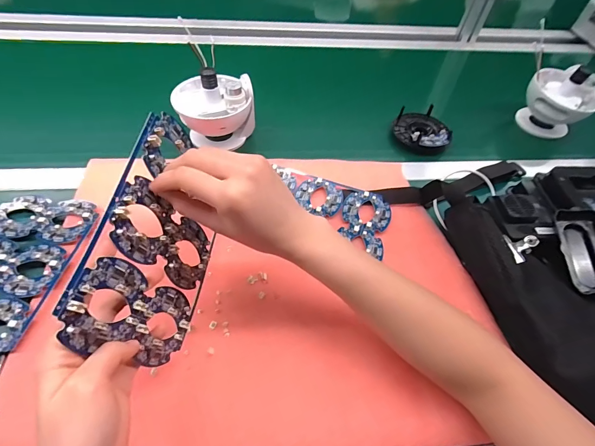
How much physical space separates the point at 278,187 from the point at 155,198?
0.351ft

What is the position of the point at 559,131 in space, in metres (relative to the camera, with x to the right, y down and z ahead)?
(0.504, -0.176, 0.629)

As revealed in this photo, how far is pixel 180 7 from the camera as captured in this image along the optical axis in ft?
4.096

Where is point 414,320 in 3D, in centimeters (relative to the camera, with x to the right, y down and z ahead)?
(10.3, 8.5, 28.7)

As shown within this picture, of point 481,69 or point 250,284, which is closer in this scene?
point 250,284

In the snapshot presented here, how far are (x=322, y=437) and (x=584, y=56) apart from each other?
1.173 metres

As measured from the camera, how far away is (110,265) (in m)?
0.235

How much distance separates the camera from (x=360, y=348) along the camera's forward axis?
33.8 centimetres

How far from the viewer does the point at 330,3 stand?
3.581ft

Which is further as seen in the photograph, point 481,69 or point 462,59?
point 462,59

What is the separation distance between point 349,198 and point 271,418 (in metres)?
0.288

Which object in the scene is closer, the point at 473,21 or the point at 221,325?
the point at 221,325

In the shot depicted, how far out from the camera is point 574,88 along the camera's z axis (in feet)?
1.920

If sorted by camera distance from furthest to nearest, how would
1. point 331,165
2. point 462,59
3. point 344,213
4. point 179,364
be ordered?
point 462,59, point 331,165, point 344,213, point 179,364

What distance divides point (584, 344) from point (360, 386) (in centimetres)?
24.4

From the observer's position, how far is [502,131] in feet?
2.383

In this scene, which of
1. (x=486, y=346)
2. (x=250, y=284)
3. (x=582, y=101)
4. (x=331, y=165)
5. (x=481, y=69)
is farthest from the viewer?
(x=481, y=69)

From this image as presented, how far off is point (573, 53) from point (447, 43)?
0.385 metres

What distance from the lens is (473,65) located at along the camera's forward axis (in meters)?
0.817

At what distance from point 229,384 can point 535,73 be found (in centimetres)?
72.1

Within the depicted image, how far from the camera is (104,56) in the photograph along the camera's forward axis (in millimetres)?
675

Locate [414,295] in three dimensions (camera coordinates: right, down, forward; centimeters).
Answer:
(10.5, 6.5, 29.4)

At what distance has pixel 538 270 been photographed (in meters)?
0.391
